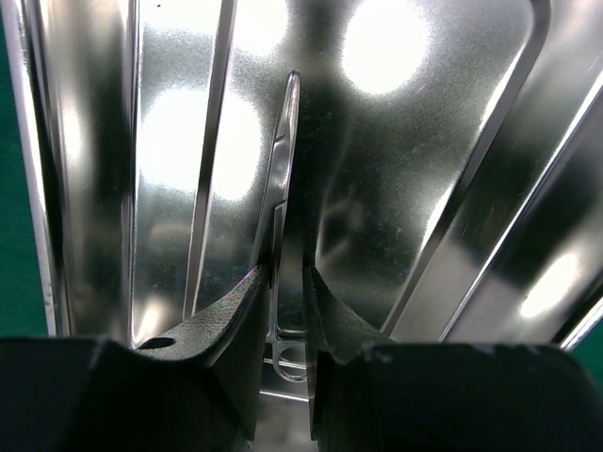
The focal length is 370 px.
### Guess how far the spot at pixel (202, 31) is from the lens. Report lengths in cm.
10.8 cm.

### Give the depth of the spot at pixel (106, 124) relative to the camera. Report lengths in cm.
11.6 cm.

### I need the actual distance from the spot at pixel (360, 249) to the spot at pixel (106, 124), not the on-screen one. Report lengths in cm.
9.8 cm.

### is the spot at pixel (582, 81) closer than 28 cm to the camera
Yes.

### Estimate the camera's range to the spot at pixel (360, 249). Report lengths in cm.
14.5 cm.

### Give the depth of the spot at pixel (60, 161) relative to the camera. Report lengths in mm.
108 mm.

